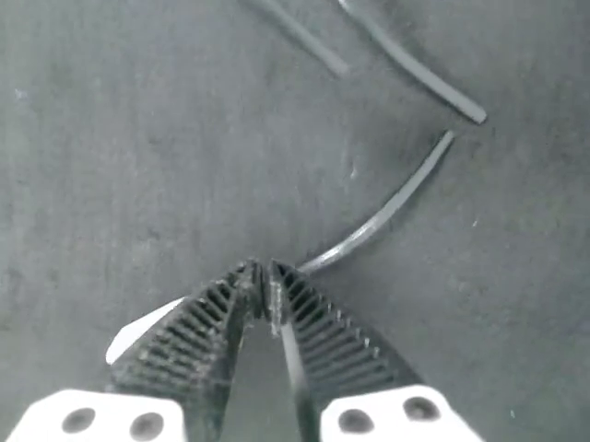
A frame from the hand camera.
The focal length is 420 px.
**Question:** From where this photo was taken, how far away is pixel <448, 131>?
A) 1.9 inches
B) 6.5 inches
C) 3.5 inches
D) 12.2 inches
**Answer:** B

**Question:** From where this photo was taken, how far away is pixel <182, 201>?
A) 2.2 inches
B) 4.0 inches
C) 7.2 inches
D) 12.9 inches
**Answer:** C

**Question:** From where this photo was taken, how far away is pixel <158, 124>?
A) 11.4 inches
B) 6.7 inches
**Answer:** B

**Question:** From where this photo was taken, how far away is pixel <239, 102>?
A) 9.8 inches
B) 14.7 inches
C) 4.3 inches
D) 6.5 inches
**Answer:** D

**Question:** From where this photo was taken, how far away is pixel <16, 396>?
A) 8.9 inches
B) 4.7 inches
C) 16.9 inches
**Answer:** A

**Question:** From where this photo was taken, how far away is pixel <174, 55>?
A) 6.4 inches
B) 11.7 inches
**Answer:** A

